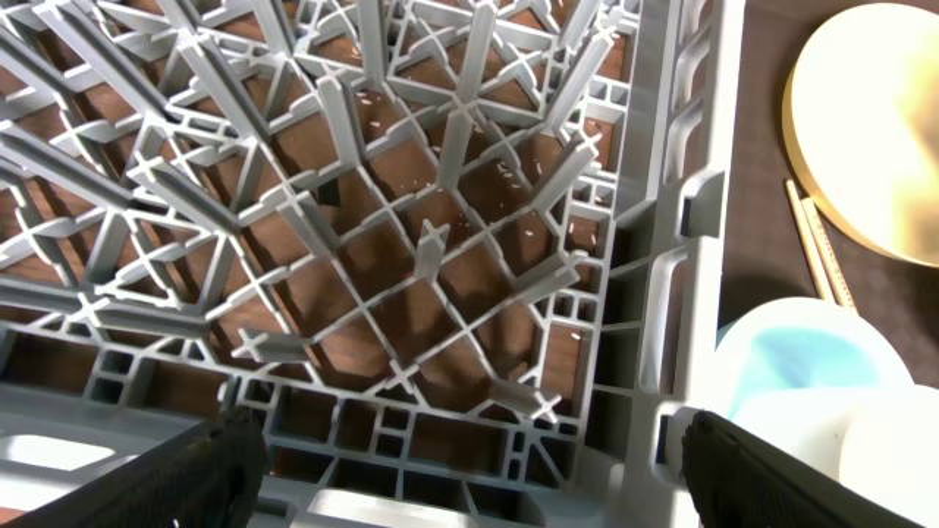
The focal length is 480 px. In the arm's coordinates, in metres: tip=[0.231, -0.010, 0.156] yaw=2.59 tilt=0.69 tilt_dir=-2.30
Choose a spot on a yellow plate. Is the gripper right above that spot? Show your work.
Yellow plate: at (861, 87)
Where the gripper would land: (426, 395)
Gap right in the image ≈ 0.284 m
Gap up in the image ≈ 0.202 m
Image right, in the arm's axes = (cos(yaw), sin(yaw)) = (cos(2.59), sin(2.59)) = (-0.852, 0.524)
Image up, in the arm's axes = (-sin(yaw), cos(yaw)) = (-0.524, -0.852)
Move = gap right * image right + gap up * image up = 0.284 * (-0.852, 0.524) + 0.202 * (-0.524, -0.852) = (-0.348, -0.023) m
Target = tip + move = (0.231, -0.010) + (-0.348, -0.023) = (-0.117, -0.033) m
Length of the move = sqrt((-0.348)^2 + (-0.023)^2) = 0.349 m
Lined up (within 0.02 m)? 0.349 >= 0.02, so no
